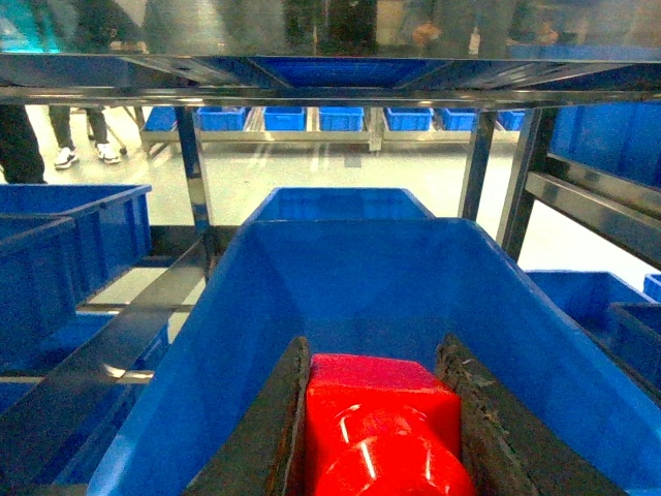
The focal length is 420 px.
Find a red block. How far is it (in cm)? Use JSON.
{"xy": [382, 414], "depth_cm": 7.5}
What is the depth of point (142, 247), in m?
0.954
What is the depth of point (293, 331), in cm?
61.8
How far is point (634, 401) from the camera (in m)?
0.265
